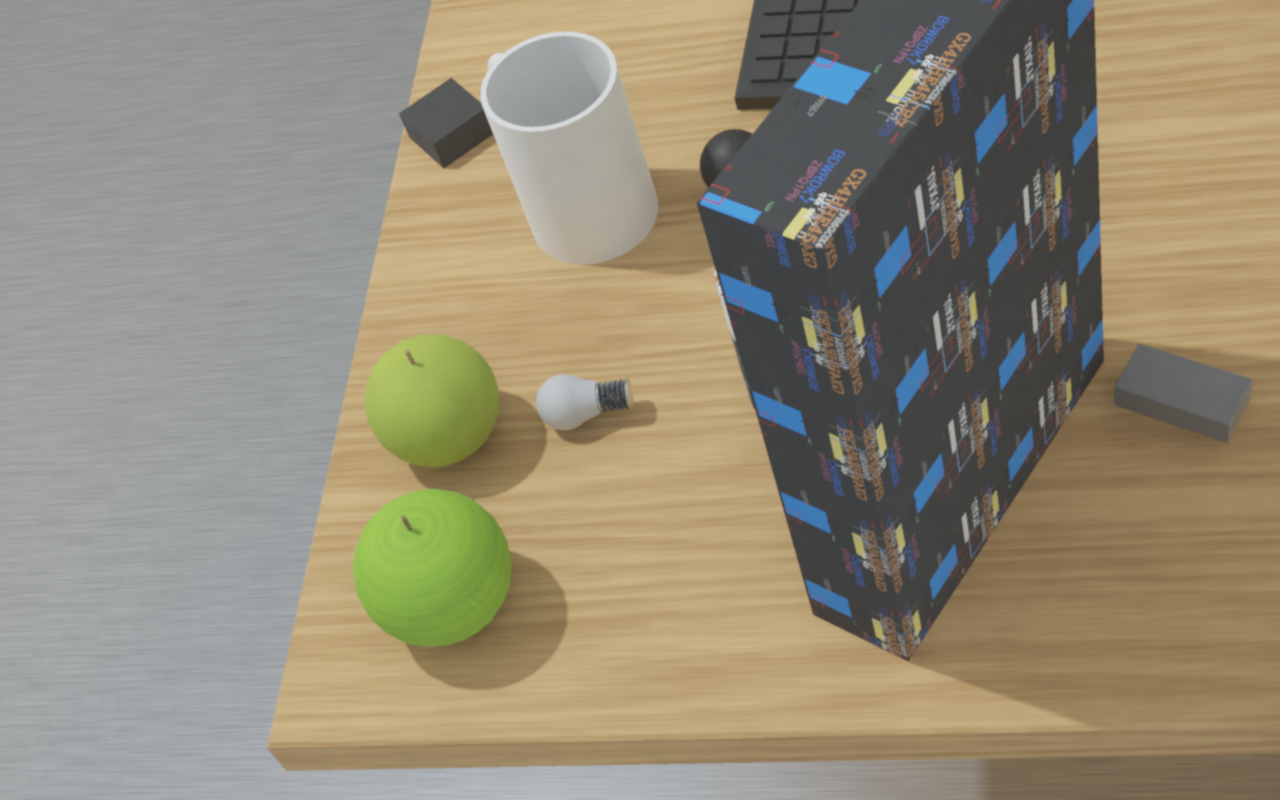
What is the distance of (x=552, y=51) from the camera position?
99.9 centimetres

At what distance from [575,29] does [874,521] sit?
1.689 ft

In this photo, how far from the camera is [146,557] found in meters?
1.952

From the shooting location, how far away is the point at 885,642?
0.838 meters

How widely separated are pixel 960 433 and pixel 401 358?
0.302 metres

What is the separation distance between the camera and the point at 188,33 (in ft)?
8.140

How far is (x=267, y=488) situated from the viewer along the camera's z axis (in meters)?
1.973

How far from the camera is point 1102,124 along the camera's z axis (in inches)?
39.78

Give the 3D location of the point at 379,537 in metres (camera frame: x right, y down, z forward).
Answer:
(-0.123, 0.065, 0.862)

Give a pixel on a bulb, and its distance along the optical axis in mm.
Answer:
(580, 400), 944 mm

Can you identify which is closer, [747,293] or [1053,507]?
[747,293]

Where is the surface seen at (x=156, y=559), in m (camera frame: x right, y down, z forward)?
(-0.517, 0.171, 1.947)

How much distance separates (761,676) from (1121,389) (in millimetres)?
225

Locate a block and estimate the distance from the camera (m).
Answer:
(446, 122), 1.096 m

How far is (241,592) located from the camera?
6.223ft

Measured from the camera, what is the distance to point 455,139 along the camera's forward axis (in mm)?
1096

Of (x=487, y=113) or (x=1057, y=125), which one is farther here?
(x=487, y=113)

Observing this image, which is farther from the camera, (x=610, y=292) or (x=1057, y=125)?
(x=610, y=292)

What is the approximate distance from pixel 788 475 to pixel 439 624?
0.647ft
